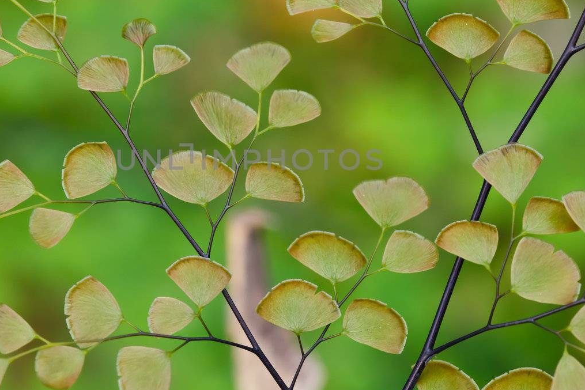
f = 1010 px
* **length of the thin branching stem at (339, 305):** 2.3 centimetres
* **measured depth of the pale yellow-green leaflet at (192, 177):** 12.1 centimetres
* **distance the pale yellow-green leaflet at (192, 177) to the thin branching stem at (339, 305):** 2.3 centimetres
